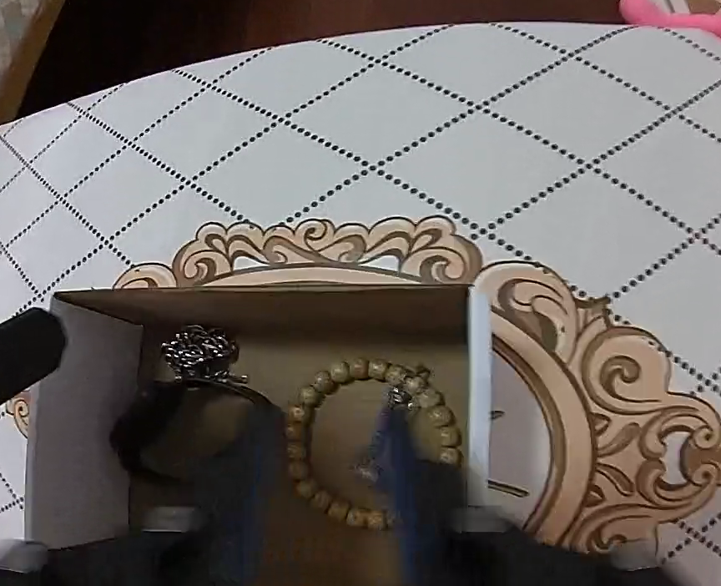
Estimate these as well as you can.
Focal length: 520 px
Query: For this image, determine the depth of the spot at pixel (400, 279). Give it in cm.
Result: 23.5cm
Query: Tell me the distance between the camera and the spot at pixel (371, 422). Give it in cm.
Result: 21.9cm
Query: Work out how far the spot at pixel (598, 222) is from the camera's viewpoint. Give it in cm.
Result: 21.9cm
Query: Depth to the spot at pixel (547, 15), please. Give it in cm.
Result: 76.4cm
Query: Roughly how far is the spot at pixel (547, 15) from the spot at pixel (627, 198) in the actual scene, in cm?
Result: 73.0cm
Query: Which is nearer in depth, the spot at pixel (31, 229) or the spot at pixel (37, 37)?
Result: the spot at pixel (31, 229)
